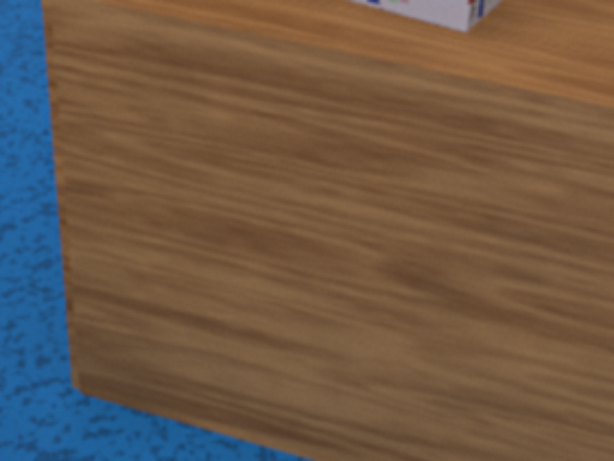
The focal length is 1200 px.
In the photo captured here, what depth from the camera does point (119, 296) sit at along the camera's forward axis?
80.2 cm

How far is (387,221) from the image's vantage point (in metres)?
0.696

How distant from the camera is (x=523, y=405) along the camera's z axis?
73.3cm

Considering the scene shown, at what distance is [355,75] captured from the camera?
0.652 m

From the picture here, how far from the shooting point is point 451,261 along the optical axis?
2.281 feet

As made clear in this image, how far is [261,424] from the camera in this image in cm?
82.1

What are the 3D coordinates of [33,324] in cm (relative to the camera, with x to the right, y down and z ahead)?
(-20.8, 7.2, 92.8)

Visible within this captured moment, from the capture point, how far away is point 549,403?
2.380ft

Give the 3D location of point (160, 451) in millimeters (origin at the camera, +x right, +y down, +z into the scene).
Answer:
(-99, 150, 823)

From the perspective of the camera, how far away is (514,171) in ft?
2.131

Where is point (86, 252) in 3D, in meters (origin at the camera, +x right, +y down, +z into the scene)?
(-0.144, 0.014, 0.791)

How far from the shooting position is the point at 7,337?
2.998ft
